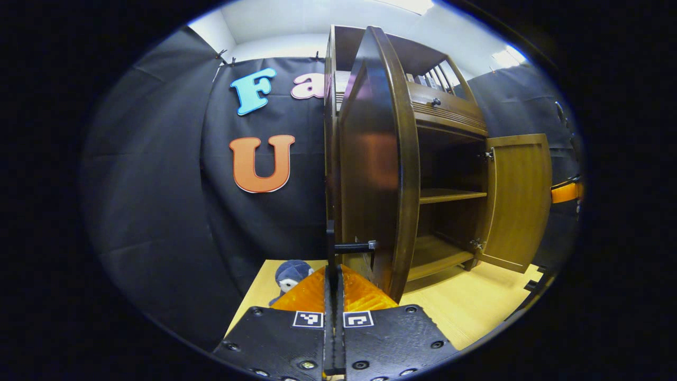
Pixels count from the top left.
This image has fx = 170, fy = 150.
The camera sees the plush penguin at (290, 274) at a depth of 31 centimetres.
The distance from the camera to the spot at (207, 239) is 54 centimetres.
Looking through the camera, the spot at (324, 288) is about 10 centimetres away.
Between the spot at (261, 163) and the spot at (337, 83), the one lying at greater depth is the spot at (261, 163).
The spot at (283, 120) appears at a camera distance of 70 centimetres.
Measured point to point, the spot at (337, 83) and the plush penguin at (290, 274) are 48 centimetres apart.
